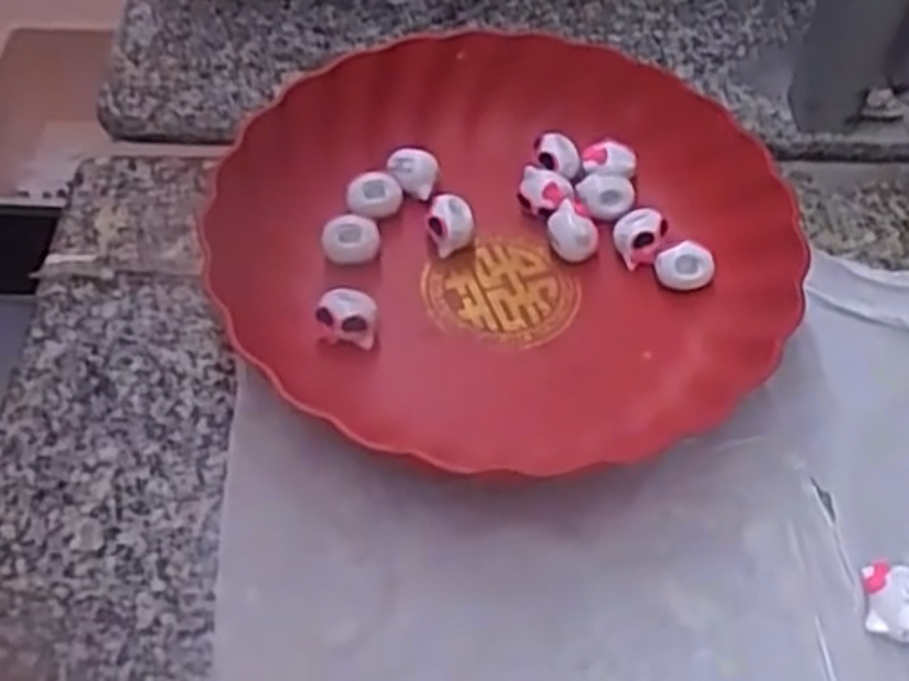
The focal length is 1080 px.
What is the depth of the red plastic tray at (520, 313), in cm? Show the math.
Opposite edges: (202, 253), (808, 253)
True span ≈ 26.7 cm
Span in pixels = 808 - 202 = 606 px
Distance = focal length · true span / span in pixels = 1080 · 26.7 / 606 = 47.6 cm
